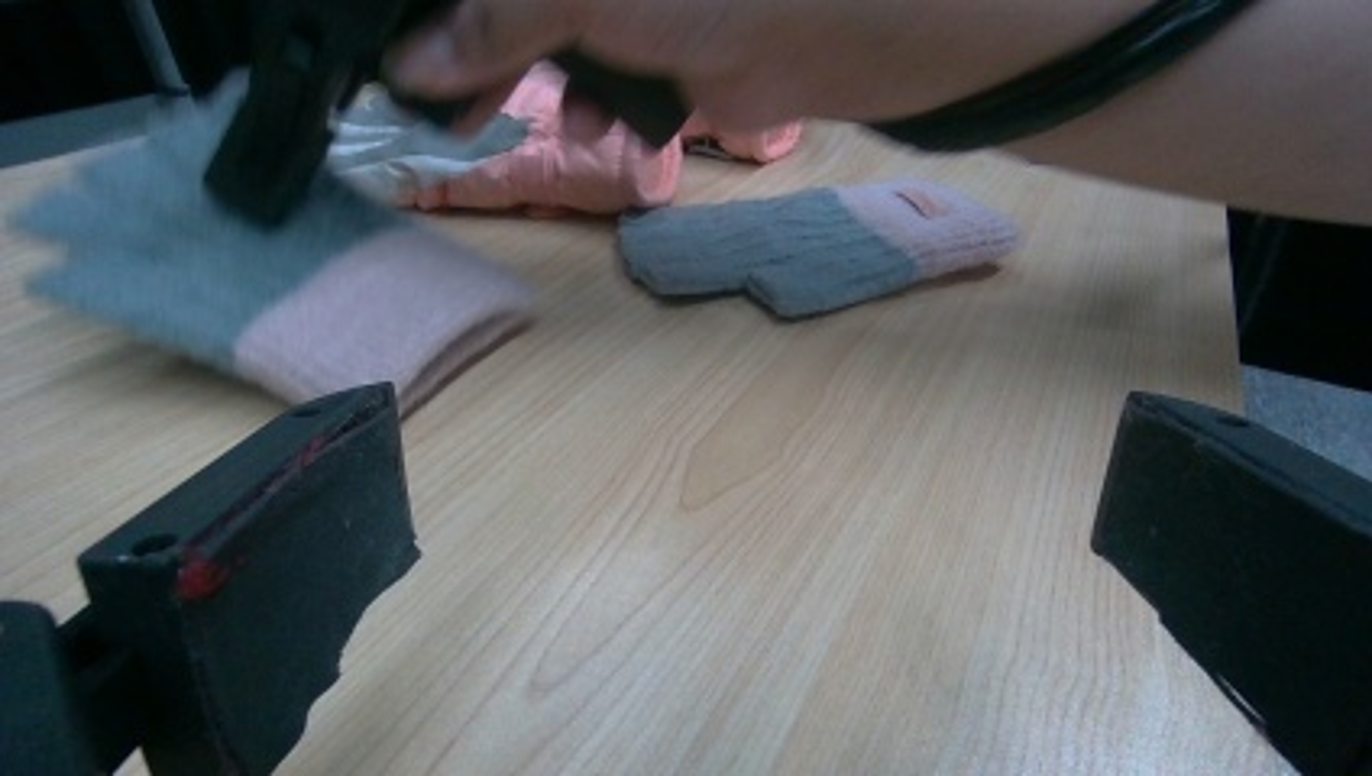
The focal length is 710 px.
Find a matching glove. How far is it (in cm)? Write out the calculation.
Pixel: (810, 244)
Opposite edges: (628, 276), (1013, 226)
Size in the image = √((1013 − 628)² + (276 − 226)²) = 388 px
Real size ≈ 16.2 cm
Distance = focal length × real size / size in the image = 710 × 16.2 / 388 = 29.6 cm
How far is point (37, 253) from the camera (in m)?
0.307
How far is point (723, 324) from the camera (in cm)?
25.8
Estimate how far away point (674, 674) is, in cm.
14.3
